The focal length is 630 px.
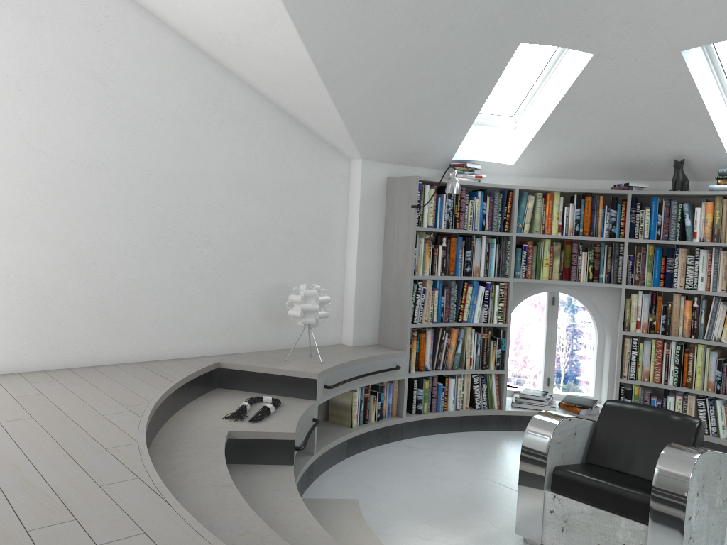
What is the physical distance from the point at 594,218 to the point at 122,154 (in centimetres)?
368

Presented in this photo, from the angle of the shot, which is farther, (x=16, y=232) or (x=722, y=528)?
(x=16, y=232)

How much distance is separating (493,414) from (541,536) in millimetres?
2031

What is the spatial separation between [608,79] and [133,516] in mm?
4173

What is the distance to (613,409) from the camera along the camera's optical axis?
3548 mm

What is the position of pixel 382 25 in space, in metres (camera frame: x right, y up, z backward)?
(0.11, 1.33, -3.69)

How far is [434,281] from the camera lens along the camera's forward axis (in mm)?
5087

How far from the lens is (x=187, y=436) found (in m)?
3.15

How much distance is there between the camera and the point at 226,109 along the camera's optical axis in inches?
169

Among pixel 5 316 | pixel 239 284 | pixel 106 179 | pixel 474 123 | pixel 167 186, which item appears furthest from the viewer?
pixel 474 123

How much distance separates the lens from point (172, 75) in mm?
4038

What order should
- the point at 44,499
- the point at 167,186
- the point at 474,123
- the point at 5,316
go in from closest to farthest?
1. the point at 44,499
2. the point at 5,316
3. the point at 167,186
4. the point at 474,123

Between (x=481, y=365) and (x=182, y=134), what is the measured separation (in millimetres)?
2983

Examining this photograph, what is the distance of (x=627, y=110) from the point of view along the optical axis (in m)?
4.78

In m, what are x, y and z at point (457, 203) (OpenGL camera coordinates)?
(0.76, 0.41, -5.10)

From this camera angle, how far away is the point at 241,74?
169 inches

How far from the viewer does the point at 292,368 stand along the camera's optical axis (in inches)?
159

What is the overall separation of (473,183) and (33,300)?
3274 millimetres

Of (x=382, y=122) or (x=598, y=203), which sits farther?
(x=598, y=203)

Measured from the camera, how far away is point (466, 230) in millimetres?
5108

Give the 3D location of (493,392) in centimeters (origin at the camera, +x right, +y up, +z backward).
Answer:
(109, -117, -529)

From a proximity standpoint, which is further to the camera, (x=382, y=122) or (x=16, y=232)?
(x=382, y=122)

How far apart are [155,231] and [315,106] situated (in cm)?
136
